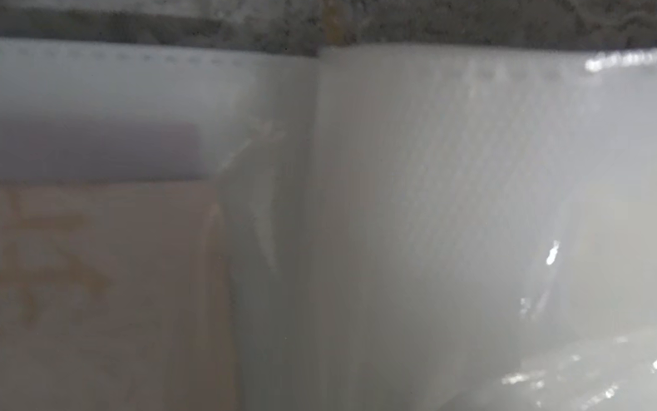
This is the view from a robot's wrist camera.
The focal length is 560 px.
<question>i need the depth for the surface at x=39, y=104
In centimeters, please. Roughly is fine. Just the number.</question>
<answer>9</answer>
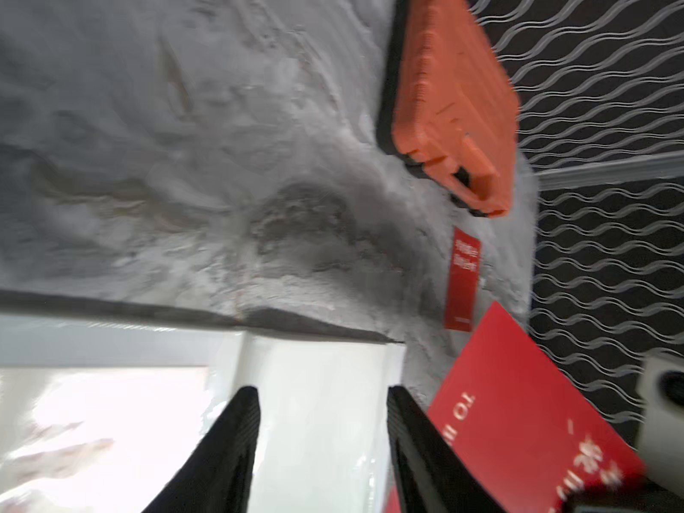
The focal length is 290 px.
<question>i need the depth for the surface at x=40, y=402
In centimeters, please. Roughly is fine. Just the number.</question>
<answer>13</answer>
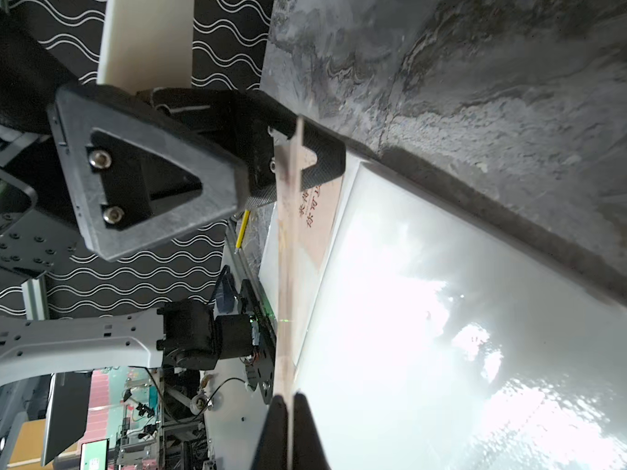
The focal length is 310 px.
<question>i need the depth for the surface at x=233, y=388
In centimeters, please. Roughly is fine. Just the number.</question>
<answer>62</answer>
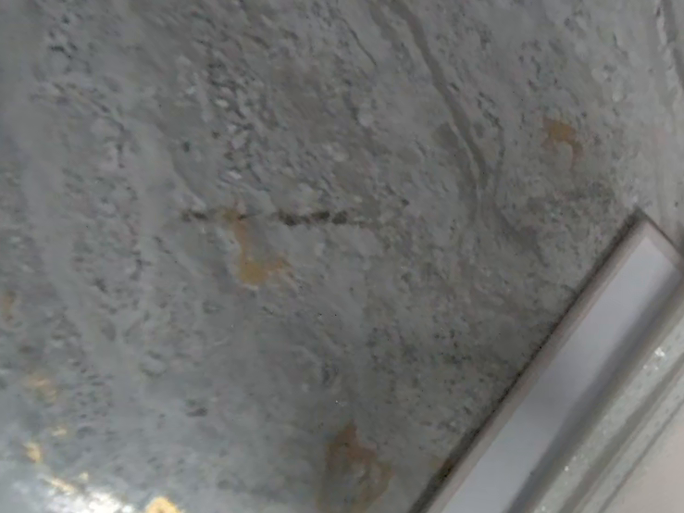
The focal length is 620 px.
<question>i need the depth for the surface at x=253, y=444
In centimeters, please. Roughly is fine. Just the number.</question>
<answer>12</answer>
